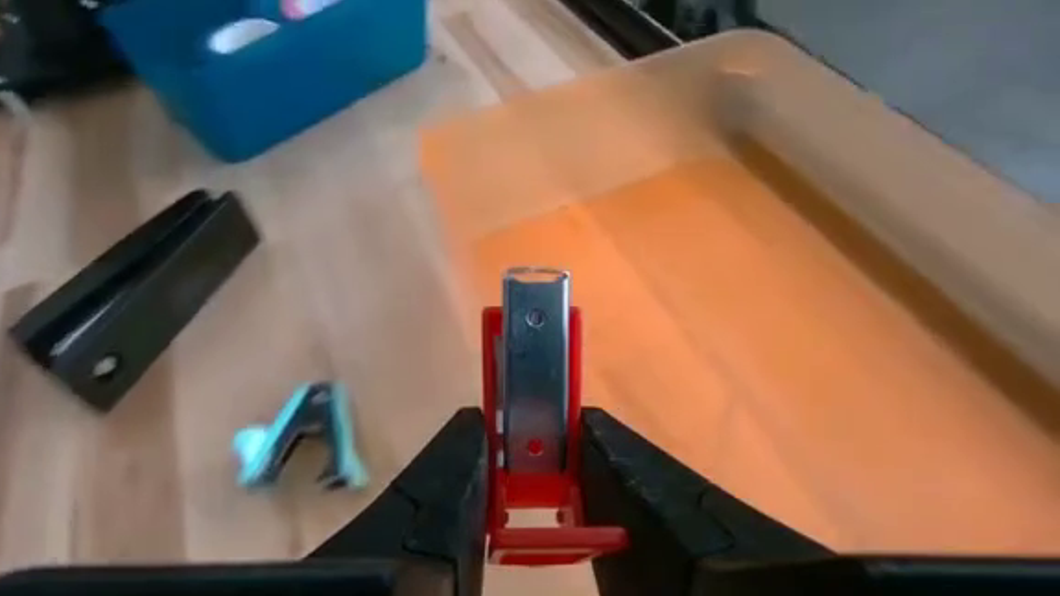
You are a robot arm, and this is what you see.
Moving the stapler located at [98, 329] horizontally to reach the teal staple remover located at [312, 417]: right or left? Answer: Right.
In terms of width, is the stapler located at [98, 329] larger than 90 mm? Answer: No.
